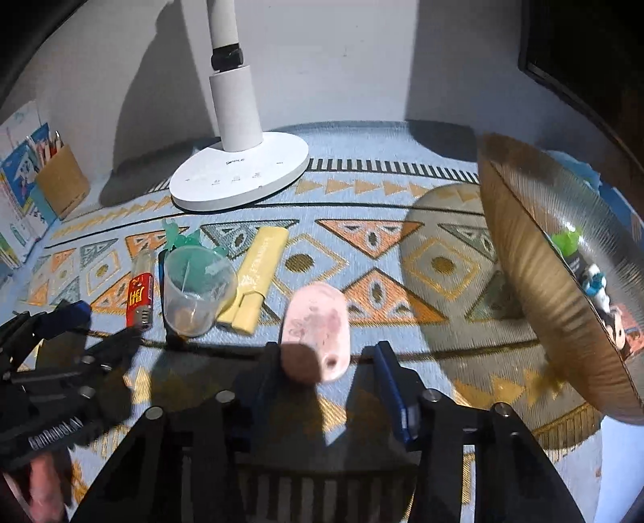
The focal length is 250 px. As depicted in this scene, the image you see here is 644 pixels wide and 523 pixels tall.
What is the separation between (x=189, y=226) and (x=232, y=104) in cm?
13.8

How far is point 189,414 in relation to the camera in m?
0.067

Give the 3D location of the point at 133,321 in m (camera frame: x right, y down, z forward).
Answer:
(-0.125, 0.024, 0.126)

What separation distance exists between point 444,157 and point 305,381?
0.305 metres

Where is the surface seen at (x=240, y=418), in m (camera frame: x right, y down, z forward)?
(-0.027, 0.044, 0.069)

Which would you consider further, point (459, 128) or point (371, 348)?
point (459, 128)

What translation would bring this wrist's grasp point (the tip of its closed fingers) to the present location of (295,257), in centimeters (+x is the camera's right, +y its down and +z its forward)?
(-2.1, -5.5, 3.7)

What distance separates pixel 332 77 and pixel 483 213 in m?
0.240

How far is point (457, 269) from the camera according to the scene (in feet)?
0.516

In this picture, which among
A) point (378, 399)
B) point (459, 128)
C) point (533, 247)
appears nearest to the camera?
point (533, 247)

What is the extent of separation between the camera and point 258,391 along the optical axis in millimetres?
78

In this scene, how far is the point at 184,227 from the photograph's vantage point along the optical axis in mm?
193

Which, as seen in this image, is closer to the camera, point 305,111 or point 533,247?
point 533,247

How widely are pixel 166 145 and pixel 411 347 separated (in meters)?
0.428

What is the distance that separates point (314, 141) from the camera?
0.911 feet

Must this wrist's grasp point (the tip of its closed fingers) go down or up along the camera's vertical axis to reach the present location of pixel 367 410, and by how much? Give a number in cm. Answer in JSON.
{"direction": "down", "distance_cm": 2.5}

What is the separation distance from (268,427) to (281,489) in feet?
0.108

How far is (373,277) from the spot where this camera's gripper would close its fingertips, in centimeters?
5.7

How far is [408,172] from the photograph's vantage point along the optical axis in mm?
233

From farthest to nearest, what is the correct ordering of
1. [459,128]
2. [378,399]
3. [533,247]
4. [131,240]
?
[459,128] → [131,240] → [378,399] → [533,247]

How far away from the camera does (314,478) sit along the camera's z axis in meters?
0.089

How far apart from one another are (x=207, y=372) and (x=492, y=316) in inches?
7.00

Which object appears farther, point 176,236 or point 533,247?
point 176,236

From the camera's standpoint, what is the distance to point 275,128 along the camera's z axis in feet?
0.942

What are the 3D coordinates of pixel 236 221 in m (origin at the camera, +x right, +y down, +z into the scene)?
(-0.073, -0.053, 0.192)

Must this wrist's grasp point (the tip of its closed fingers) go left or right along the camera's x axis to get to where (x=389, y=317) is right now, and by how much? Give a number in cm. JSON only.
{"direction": "right", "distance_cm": 3.6}

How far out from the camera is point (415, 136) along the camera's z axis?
27.8 cm
